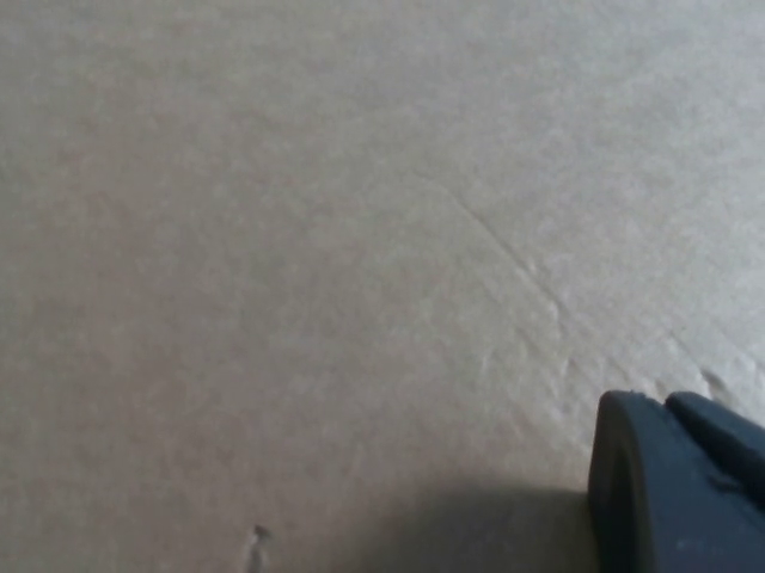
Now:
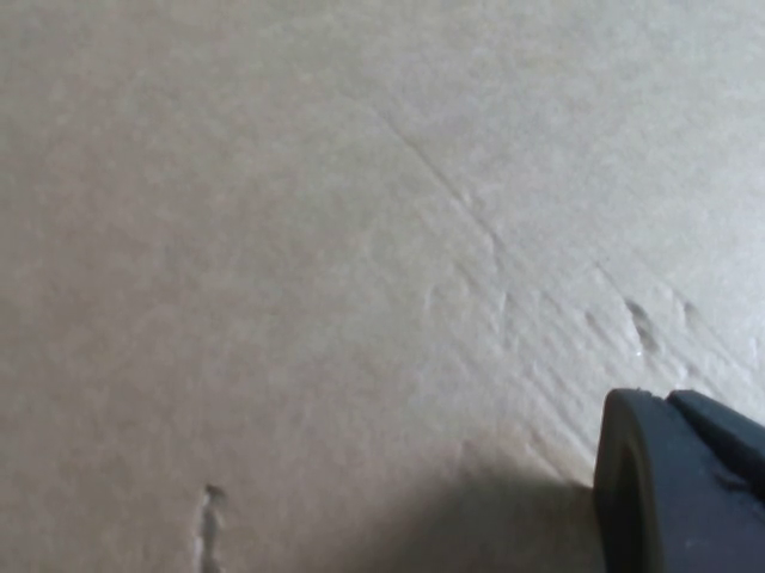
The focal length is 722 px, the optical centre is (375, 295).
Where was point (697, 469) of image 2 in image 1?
on the gripper
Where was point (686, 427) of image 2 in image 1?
on the gripper
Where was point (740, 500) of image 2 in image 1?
on the gripper
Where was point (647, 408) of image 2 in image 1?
on the gripper
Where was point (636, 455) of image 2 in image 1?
on the gripper
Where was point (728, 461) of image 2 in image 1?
on the gripper
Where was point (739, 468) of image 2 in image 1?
on the gripper
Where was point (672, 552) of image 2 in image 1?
on the gripper
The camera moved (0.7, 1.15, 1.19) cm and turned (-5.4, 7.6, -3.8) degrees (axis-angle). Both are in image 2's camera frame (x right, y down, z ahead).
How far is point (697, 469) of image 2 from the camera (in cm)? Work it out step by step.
Same point in image 1: it moves with the camera, so can't triangulate
Depth by eye ≈ 9.1 cm
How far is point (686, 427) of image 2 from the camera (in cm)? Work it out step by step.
Same point in image 1: it moves with the camera, so can't triangulate
Depth by eye ≈ 10.3 cm
